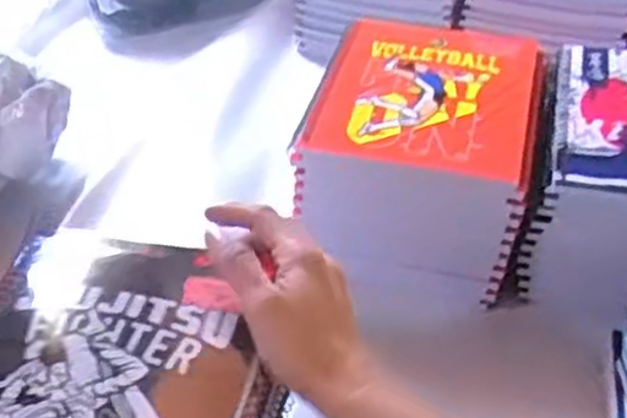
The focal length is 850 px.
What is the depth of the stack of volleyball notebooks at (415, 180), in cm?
65.8
